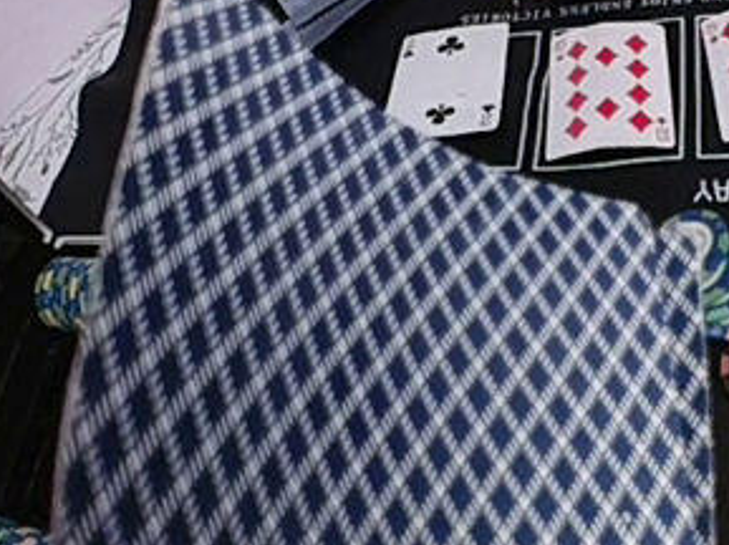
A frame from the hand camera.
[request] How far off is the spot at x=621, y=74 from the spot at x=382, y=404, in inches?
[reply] Approximately 14.1 inches.
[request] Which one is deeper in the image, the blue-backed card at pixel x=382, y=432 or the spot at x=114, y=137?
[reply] The spot at x=114, y=137 lies farther out.
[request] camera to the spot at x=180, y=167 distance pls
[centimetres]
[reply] It's 6.9 centimetres away.
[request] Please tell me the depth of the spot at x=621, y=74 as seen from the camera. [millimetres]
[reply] About 391 millimetres.
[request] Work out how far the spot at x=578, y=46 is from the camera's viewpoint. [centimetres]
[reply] Somewhere near 41.3 centimetres.
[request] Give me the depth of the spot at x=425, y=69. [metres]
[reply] 0.452 metres.
